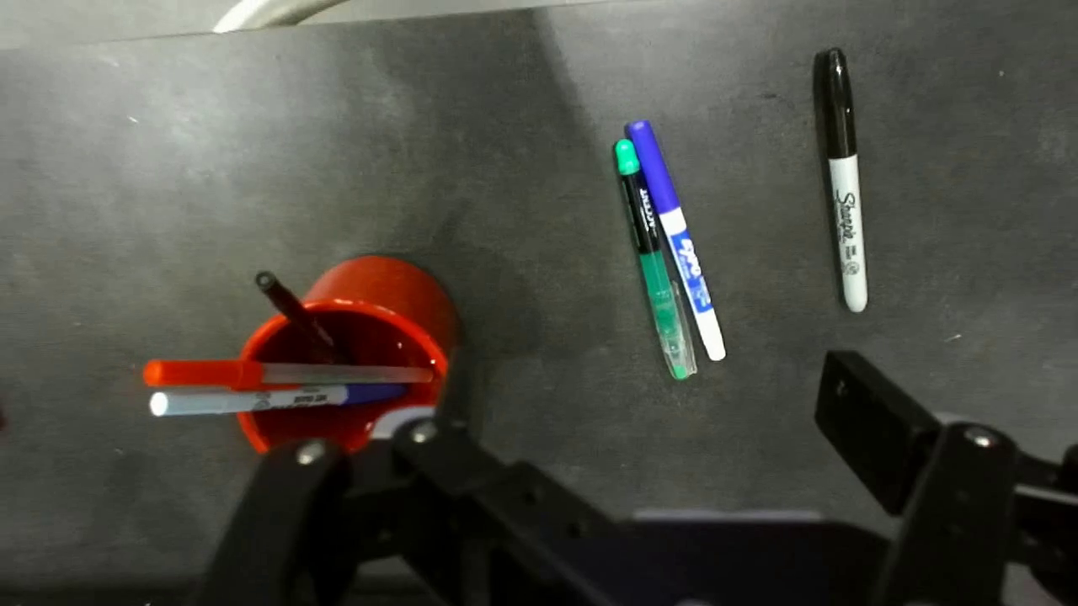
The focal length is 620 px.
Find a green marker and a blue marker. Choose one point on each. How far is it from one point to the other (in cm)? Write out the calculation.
Green marker: pixel (664, 297), depth ≈ 32.0 cm
Blue marker: pixel (637, 131), depth ≈ 29.2 cm
Offset in the image plane ≈ 8.0 cm
Depth offset = 32.0 - 29.2 = 2.8 cm
Total distance = √(offset in the image plane² + depth offset²) = √(8.0² + 2.8²) = 8.5 cm
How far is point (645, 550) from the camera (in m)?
0.077
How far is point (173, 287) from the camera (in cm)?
31.7
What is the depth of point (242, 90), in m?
0.285
